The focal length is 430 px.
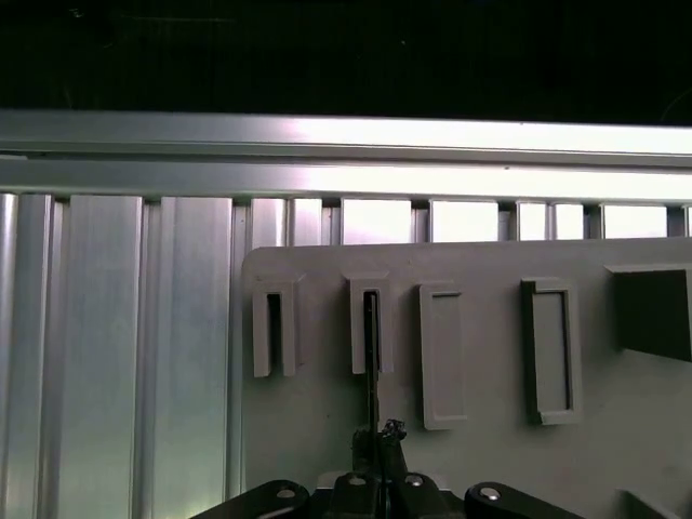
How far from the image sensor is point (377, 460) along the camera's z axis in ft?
0.472

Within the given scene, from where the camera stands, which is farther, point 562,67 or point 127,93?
point 562,67

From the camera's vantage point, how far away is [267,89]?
2.838ft

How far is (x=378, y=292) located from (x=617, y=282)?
110mm

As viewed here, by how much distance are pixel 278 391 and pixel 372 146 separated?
4.46 inches

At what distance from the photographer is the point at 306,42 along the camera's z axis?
883 mm

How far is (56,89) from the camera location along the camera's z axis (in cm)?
84.3

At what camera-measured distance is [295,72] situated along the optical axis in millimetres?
873

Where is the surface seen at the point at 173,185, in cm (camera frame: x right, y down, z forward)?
(-7.4, -3.5, 18.6)

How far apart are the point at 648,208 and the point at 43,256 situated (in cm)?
27.1

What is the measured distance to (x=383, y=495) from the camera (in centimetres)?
11.8

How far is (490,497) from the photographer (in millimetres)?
104

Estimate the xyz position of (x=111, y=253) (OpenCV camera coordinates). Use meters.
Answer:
(-0.100, -0.005, 0.184)

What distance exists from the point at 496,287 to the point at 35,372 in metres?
0.201

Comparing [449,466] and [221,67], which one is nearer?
[449,466]

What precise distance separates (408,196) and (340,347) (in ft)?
0.238

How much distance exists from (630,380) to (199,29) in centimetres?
96.6

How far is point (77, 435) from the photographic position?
0.181 m

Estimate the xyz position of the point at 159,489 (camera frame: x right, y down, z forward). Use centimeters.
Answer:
(-7.9, 9.6, 18.1)

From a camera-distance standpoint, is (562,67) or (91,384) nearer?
(91,384)

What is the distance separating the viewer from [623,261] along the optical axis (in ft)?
0.617
